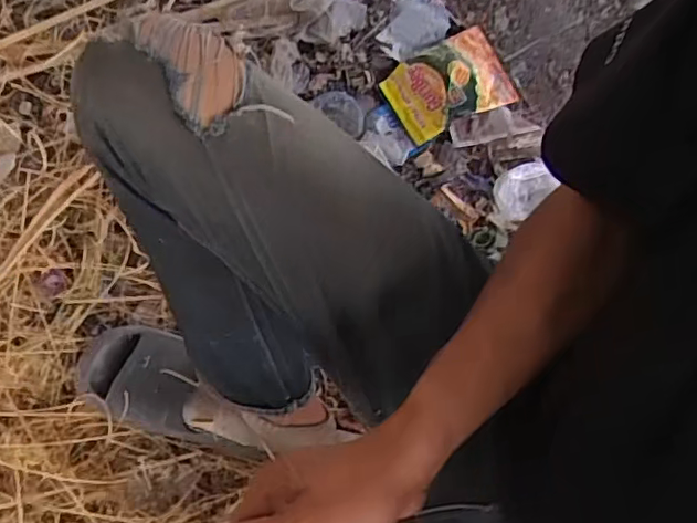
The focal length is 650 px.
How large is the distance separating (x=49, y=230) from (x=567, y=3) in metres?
0.839

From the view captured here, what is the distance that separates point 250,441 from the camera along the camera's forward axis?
752mm

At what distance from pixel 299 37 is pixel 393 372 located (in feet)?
2.145

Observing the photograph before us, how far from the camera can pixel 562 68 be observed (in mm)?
992

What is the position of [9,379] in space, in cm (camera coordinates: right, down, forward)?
(-41.3, 14.4, 79.3)

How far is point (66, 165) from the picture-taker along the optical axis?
90.9 cm

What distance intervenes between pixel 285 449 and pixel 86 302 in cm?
33.0

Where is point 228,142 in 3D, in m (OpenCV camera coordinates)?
(-0.082, -0.081, 0.441)

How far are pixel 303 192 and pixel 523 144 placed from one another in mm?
575

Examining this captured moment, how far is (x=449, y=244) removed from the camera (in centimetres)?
53.6

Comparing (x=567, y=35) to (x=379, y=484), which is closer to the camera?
(x=379, y=484)

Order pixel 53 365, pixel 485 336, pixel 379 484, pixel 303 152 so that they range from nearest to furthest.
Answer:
pixel 379 484 → pixel 485 336 → pixel 303 152 → pixel 53 365

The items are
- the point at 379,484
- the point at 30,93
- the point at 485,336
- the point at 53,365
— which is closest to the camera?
the point at 379,484

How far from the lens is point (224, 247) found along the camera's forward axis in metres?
0.476

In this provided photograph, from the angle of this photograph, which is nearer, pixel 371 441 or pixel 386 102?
pixel 371 441

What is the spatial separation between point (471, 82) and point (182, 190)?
627 mm

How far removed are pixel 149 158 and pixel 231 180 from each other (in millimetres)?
57

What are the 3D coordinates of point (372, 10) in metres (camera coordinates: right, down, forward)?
(0.038, -0.396, 1.026)

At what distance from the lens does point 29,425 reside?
76.8cm

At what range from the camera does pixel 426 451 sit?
1.259ft

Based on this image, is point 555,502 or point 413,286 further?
point 413,286

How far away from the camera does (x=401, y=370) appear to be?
1.674ft

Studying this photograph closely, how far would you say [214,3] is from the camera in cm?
100.9
